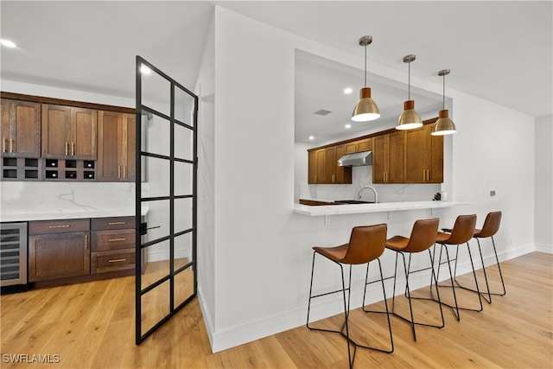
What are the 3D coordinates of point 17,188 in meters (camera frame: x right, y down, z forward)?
(-3.50, 0.06, 3.33)

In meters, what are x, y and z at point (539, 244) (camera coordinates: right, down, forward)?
(5.16, 1.17, 4.83)

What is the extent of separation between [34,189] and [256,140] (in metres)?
3.46

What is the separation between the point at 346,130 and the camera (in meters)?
6.00

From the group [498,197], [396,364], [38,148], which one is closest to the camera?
[396,364]

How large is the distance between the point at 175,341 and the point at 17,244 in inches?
96.5

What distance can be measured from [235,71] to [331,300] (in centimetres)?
232

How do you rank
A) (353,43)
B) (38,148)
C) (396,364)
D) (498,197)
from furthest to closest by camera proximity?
(498,197) → (38,148) → (353,43) → (396,364)

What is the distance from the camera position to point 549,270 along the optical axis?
3.79 metres

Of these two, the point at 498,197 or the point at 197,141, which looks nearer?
the point at 197,141

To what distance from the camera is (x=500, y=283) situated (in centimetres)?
336

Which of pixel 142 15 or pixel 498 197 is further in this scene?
pixel 498 197

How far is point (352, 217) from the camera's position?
2604 mm

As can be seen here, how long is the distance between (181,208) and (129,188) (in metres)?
0.85

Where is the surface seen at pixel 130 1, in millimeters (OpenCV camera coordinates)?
(-1134, -1419, 1909)

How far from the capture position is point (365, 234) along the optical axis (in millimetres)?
1904

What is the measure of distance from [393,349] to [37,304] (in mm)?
3584

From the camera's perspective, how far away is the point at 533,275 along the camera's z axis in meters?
3.62

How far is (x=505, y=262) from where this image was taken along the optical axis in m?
4.25

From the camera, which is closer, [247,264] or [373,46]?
[247,264]

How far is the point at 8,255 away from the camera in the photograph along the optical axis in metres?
2.88

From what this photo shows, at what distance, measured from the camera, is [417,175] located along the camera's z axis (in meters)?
4.15

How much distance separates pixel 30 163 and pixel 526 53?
6.09 metres
